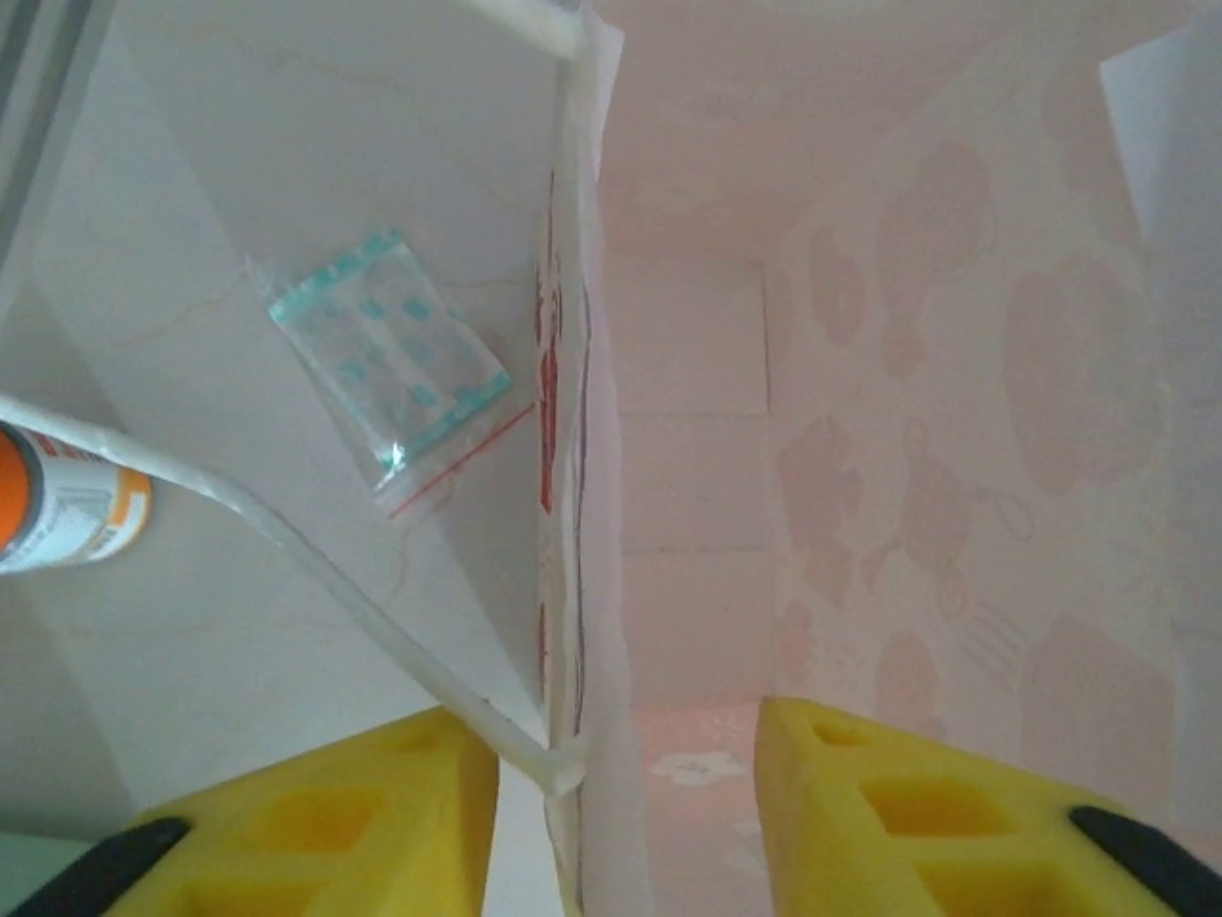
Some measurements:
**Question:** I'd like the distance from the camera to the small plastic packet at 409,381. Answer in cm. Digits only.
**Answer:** 32.8

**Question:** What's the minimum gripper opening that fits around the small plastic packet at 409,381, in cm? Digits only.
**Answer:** 6.8

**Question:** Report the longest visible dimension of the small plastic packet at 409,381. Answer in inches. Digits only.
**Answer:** 4.0

